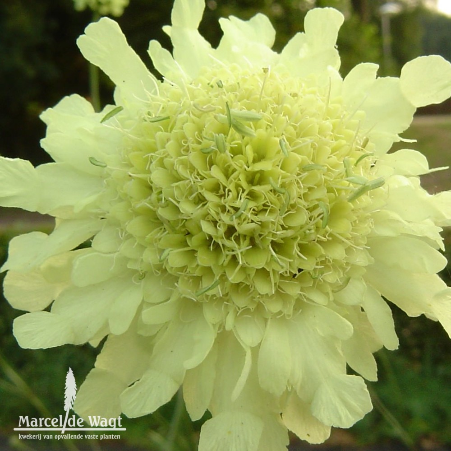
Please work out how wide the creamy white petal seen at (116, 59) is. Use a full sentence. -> The creamy white petal seen at (116, 59) is approximately 0.4 cm in width.
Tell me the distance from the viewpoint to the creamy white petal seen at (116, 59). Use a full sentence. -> The camera sees the creamy white petal seen at (116, 59) at a depth of 9.1 cm.
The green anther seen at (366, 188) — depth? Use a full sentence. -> The green anther seen at (366, 188) appears at a camera distance of 8.0 cm.
